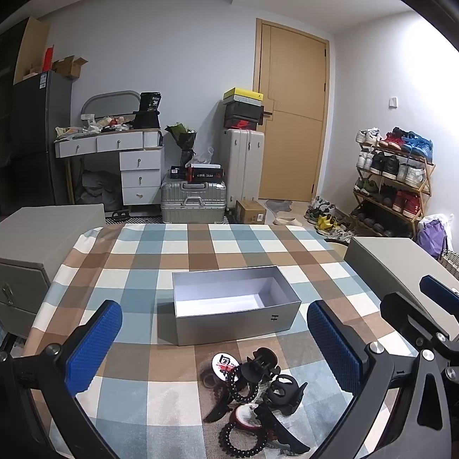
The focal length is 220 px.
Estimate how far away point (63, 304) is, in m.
0.318
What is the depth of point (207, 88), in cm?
172.4
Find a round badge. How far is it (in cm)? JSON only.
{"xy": [222, 362], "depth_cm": 24.0}
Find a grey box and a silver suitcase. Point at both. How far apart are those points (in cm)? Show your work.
Grey box: pixel (220, 305), depth ≈ 36.6 cm
Silver suitcase: pixel (185, 203), depth ≈ 154.0 cm
Difference in the image plane ≈ 44.4 cm
Depth difference = 154.0 - 36.6 = 117.4 cm
Total distance = sqrt(difference in the image plane^2 + depth difference^2) = sqrt(44.4^2 + 117.4^2) = 125.5 cm
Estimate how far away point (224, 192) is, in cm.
155.5
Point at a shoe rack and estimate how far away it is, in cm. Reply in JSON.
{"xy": [362, 196], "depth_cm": 143.9}
